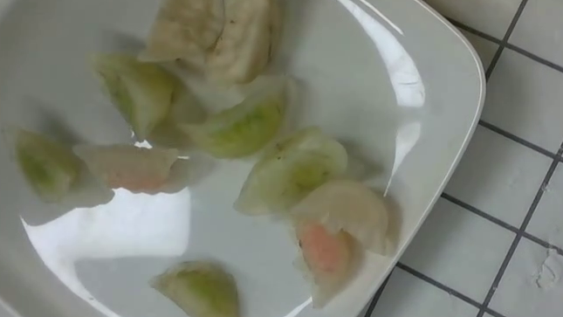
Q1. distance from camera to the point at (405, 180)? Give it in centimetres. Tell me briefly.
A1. Relative to the camera, the point at (405, 180) sits at a depth of 38 cm.

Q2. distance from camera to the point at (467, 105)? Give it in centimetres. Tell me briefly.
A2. Relative to the camera, the point at (467, 105) sits at a depth of 36 cm.

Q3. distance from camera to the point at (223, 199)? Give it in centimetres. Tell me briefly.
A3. Relative to the camera, the point at (223, 199) sits at a depth of 40 cm.

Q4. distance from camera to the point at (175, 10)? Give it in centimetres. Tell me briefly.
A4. Relative to the camera, the point at (175, 10) sits at a depth of 41 cm.

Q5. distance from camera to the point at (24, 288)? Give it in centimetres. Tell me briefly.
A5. Relative to the camera, the point at (24, 288) sits at a depth of 42 cm.

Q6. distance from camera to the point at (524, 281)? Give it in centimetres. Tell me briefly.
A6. Relative to the camera, the point at (524, 281) sits at a depth of 36 cm.

